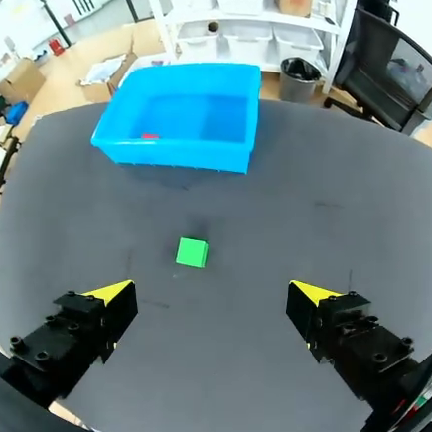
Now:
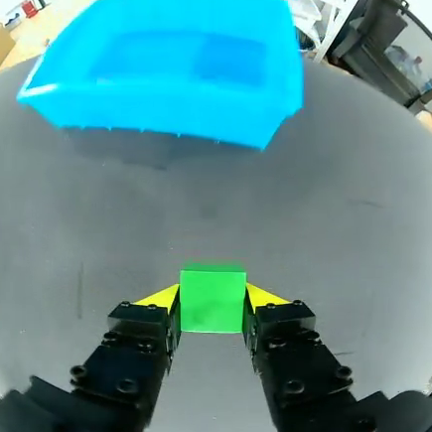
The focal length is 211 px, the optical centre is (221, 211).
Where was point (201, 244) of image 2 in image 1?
[208, 232]
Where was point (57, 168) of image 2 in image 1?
[116, 189]
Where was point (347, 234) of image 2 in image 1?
[309, 225]
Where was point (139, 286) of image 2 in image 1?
[170, 259]
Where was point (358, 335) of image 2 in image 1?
hidden
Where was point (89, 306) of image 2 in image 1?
[135, 275]
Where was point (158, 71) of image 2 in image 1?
[180, 126]
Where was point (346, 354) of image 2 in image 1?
hidden
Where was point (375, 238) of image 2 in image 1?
[337, 228]
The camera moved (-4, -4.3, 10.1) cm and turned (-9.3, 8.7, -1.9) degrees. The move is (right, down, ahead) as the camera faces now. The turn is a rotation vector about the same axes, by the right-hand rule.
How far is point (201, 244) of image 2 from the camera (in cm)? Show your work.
Match in image 1: (208, 232)
Lens distortion: small
Without the rotation = (208, 232) rotated by (9.3, -8.7, 1.9) degrees = (175, 197)
Parallax in y = 197 - 244 = -47 px
Pixels from centre = 197 - 211 = -14 px
Depth = (focal length × move down - pixels from centre × move ahead) / parallax = (211 × (-4.3) - (-14) × 10.1) / (-47) = (-907.3 - (-141.4)) / (-47) = -765.9 / (-47) = 16.3 cm
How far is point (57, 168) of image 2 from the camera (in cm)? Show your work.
Match in image 1: (116, 189)
Lens distortion: too large to triangulate
Estimated depth ≈ 15.5 cm
